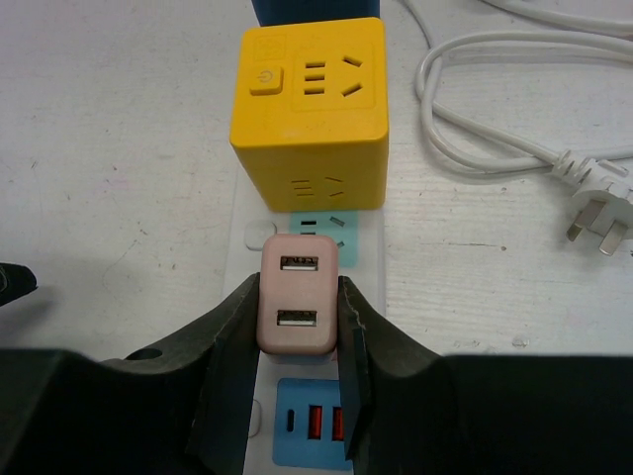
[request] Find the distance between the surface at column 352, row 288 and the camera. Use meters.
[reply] roughly 0.129m
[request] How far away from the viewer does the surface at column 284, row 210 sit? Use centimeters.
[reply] roughly 18.8cm
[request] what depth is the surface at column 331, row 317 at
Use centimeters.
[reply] roughly 12.2cm
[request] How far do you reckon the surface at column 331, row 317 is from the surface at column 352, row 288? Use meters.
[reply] roughly 0.013m
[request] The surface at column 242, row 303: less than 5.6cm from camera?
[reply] no
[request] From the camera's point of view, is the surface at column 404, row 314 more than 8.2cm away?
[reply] yes
